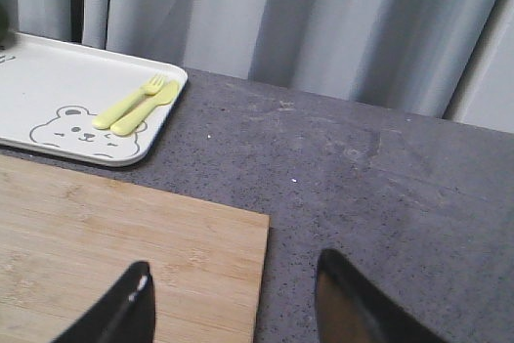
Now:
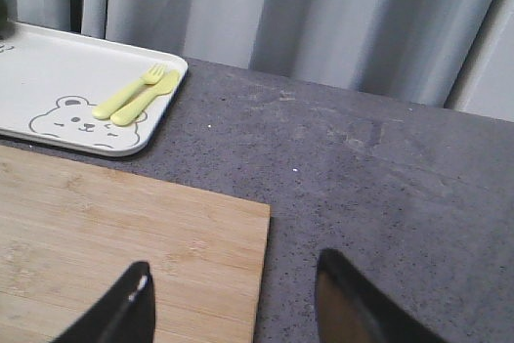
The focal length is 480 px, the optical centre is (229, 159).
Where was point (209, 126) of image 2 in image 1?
[209, 136]
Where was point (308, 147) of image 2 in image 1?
[307, 157]
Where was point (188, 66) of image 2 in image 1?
[187, 77]
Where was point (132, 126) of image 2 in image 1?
[132, 136]
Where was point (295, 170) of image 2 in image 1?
[294, 180]
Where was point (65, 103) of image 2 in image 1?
[66, 112]
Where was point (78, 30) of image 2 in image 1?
[79, 40]
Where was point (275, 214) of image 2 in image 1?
[273, 224]
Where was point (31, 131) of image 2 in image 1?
[32, 141]
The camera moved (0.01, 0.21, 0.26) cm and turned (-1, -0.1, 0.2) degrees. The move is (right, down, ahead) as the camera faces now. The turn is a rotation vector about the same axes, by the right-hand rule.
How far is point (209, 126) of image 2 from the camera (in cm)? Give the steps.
In image 1: (209, 136)
Lens distortion: small
With the camera's turn undone = (209, 136) rotated by (1, 0.1, -0.2) degrees = (210, 128)
Disparity in y = 128 - 126 = 2 px, too small to triangulate
Estimated depth: about 56.9 cm
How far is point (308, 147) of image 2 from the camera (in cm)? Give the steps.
In image 1: (307, 157)
Lens distortion: small
With the camera's turn undone = (307, 157) rotated by (1, 0.1, -0.2) degrees = (308, 148)
Disparity in y = 148 - 147 = 1 px, too small to triangulate
Estimated depth: about 56.6 cm
